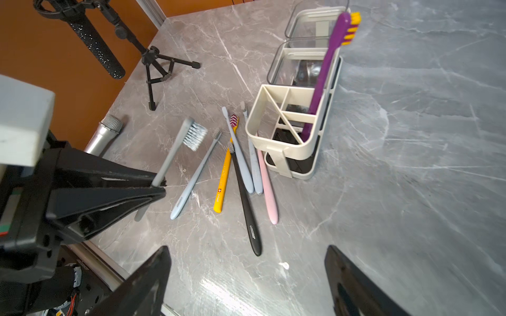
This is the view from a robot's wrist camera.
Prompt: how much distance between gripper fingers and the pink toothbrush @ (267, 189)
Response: 7.7 inches.

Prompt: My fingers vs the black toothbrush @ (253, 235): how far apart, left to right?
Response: 0.3 inches to the right.

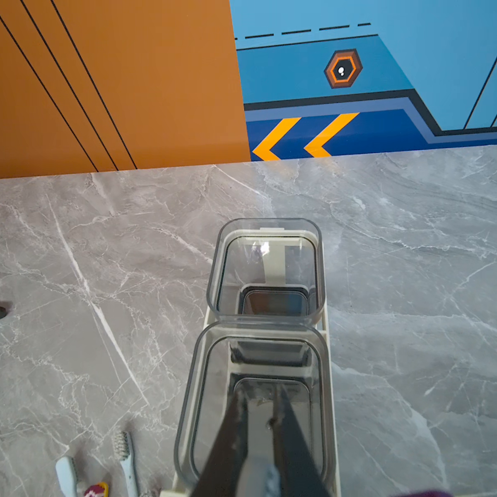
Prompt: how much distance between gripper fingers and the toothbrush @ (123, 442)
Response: 7.9 inches.

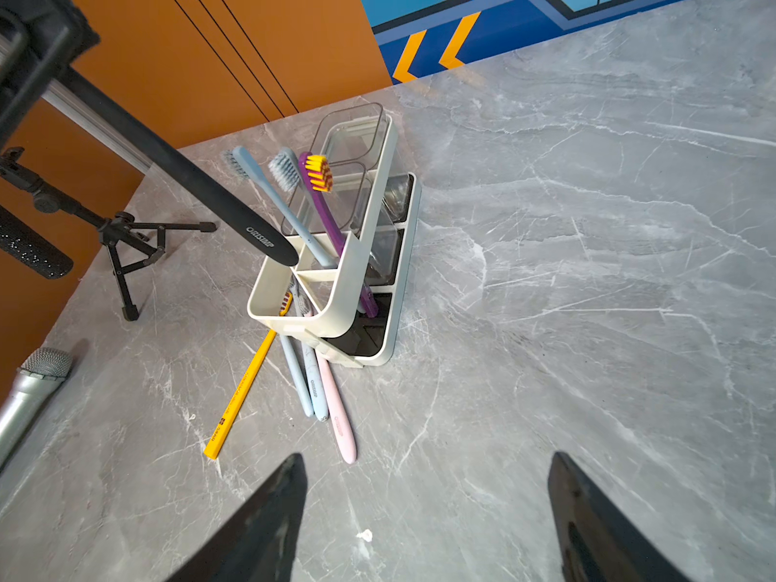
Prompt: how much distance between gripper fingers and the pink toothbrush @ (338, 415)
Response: 9.4 inches.

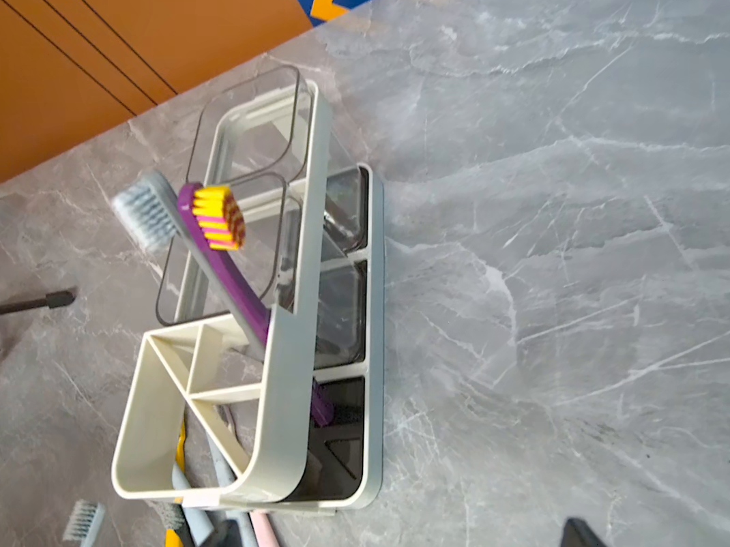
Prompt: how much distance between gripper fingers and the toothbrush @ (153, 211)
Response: 4.6 inches.

